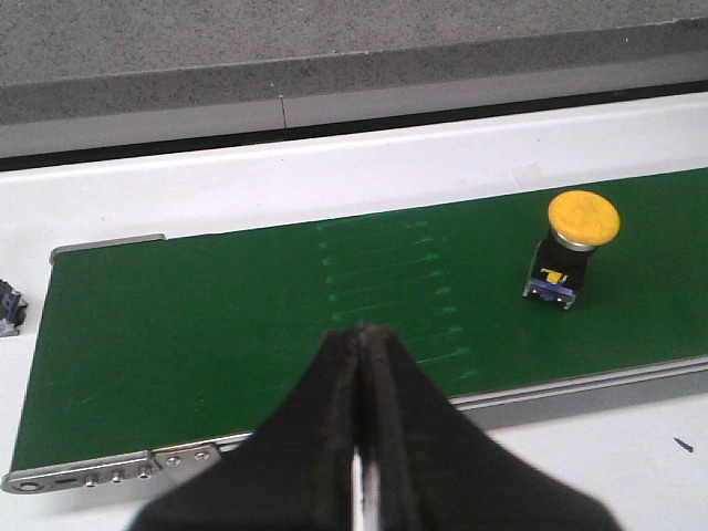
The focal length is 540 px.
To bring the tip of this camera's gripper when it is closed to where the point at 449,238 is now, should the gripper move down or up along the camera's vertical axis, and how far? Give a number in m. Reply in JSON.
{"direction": "up", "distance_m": 0.037}

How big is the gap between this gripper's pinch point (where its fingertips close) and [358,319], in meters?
0.243

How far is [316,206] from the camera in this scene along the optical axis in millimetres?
507

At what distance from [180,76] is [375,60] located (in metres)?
0.173

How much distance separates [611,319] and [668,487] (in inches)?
4.58

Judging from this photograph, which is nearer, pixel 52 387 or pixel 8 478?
pixel 8 478

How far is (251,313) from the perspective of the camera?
360 mm

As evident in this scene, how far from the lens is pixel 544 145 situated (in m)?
0.558

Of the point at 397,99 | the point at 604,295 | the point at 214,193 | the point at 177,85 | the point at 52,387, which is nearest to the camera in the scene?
the point at 52,387

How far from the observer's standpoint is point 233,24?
0.516 meters

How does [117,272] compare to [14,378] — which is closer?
[117,272]

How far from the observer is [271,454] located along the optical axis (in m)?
0.066

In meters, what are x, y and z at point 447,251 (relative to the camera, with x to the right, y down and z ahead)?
(0.066, 0.006, 0.392)

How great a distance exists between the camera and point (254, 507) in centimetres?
5.3

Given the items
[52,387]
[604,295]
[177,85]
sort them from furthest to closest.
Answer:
1. [177,85]
2. [604,295]
3. [52,387]

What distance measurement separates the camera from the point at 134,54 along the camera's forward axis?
0.486 metres

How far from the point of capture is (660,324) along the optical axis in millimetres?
353

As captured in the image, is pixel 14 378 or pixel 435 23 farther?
pixel 435 23

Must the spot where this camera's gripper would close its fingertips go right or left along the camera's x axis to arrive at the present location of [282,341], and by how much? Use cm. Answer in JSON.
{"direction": "left", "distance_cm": 4.6}

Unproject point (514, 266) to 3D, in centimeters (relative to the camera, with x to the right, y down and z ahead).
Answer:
(11.2, 1.6, 38.3)

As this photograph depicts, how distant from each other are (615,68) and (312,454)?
608 mm

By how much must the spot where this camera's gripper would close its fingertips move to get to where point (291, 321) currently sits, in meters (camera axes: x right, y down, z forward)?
(-0.041, 0.018, 0.241)

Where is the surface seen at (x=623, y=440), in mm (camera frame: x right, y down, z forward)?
(183, 135, 376)

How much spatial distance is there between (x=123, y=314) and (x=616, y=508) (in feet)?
1.120

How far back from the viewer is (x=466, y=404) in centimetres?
32.9

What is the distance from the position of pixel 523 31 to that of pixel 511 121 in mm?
98

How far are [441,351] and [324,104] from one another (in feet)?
0.978
